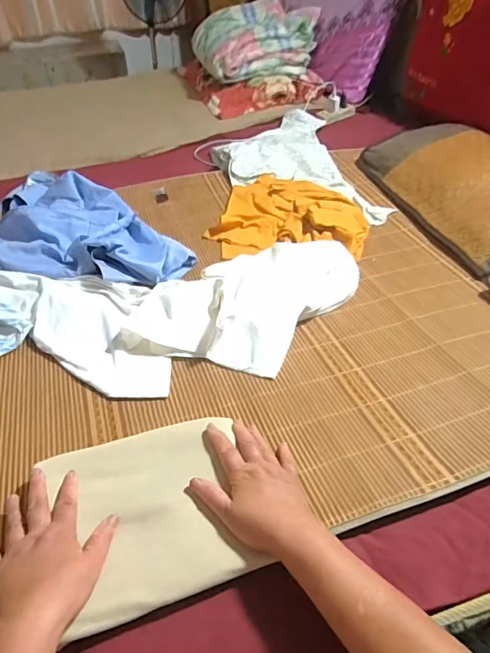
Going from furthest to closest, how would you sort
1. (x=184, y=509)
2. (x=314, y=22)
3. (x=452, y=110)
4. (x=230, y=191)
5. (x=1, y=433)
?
1. (x=314, y=22)
2. (x=452, y=110)
3. (x=230, y=191)
4. (x=1, y=433)
5. (x=184, y=509)

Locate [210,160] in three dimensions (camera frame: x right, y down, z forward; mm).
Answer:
(-99, -473, 1330)

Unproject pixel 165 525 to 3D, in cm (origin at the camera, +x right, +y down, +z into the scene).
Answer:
(-8.4, 21.0, 47.7)

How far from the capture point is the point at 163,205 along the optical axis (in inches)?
45.13

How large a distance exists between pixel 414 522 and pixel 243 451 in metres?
0.208

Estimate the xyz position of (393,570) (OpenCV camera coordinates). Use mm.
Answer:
(156, 258, 479)

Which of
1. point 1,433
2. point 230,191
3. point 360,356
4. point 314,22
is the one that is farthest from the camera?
point 314,22

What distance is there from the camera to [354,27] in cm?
158.4

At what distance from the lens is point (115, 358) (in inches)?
28.13

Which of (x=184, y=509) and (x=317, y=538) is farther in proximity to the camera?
(x=184, y=509)

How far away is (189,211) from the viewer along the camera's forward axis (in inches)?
44.22

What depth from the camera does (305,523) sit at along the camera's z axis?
0.439 metres

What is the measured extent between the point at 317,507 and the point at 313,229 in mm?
637

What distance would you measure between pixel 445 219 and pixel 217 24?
1405 millimetres

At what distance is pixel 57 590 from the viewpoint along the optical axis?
37.8 centimetres

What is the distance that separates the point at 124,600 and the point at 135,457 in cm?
15.6

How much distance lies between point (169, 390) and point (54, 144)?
3.855 feet

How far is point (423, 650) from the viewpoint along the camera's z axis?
0.336 meters

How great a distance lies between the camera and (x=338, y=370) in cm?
70.0

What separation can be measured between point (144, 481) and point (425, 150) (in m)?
1.037

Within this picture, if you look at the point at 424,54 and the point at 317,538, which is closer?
the point at 317,538

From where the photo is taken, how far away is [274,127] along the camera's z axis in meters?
1.470

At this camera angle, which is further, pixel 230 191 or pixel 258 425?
pixel 230 191
